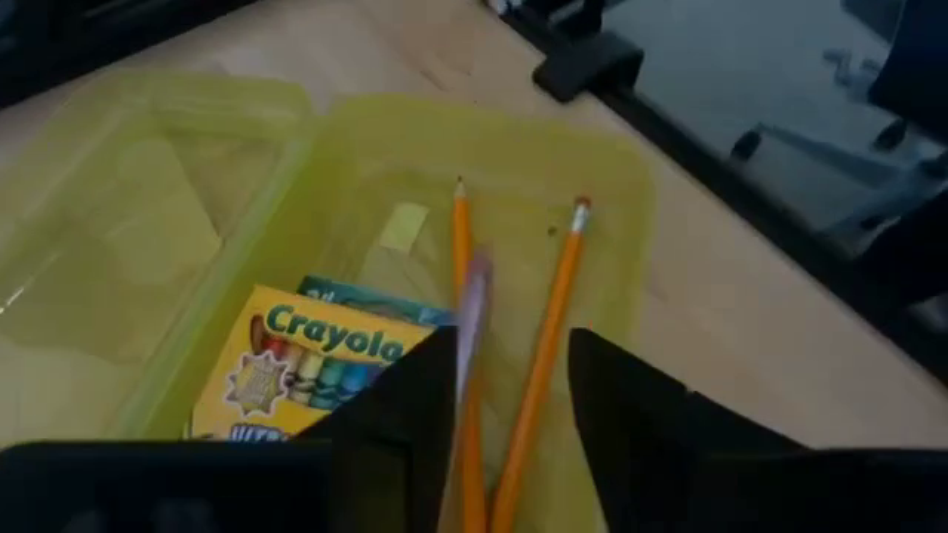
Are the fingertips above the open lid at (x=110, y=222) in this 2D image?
no
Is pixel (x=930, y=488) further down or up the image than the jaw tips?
down
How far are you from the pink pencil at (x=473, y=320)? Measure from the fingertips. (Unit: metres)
0.071
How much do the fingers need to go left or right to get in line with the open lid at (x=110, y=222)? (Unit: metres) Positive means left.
+0.184
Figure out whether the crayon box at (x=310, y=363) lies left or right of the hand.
left
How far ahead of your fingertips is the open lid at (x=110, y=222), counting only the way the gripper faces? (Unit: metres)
0.121
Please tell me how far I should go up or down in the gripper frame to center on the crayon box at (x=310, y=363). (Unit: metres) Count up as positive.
-0.026
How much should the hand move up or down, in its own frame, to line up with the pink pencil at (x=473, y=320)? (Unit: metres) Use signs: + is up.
-0.023
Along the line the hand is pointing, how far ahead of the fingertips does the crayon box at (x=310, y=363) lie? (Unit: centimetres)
3.9
